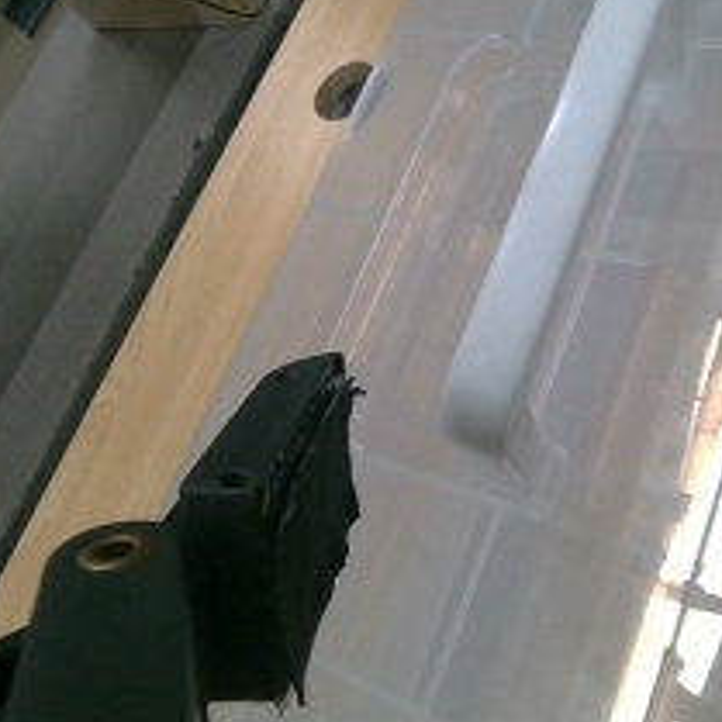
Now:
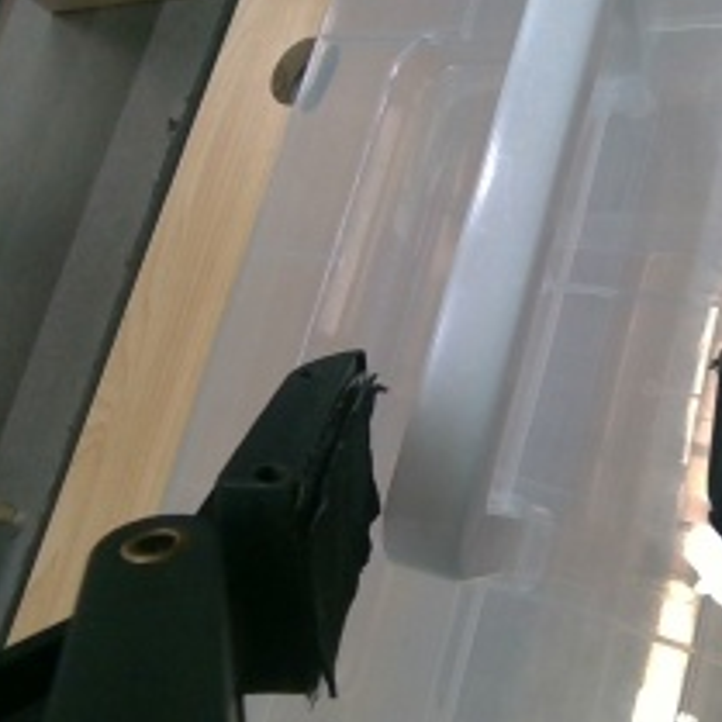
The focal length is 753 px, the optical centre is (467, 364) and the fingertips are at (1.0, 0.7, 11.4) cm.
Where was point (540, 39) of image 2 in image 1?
[613, 13]
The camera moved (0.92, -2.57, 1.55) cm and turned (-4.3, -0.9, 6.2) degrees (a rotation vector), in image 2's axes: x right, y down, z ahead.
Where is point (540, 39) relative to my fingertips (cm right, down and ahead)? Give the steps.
Match in image 1: (613, 13)
Lens distortion: small
Corrected for the turn = (613, 13) rotated by (4.3, 0.9, -6.2) degrees = (588, -75)
Shift in y = -75 - 39 = -114 px
Pixels from centre = -75 - 364 = -439 px
Depth = (focal length * move down - pixels from centre * move ahead) / shift = (753 * (-2.57) - (-439) * 1.55) / (-114) = (-1935.21 - (-680.45)) / (-114) = -1254.76 / (-114) = 11.0 cm
Right of the camera = (x - centre x) * depth / focal length = (540 - 467) * 11.0 / 753 = 1.1 cm
Down from the camera = (y - centre y) * depth / focal length = (39 - 364) * 11.0 / 753 = -4.7 cm
From the fingertips = (right, down, depth) - fingertips = (1.1, -4.7, 11.0) - (1.0, 0.7, 11.4) = (0.1, -5.4, -0.4) cm
Would the fingertips close on that exact spot? no
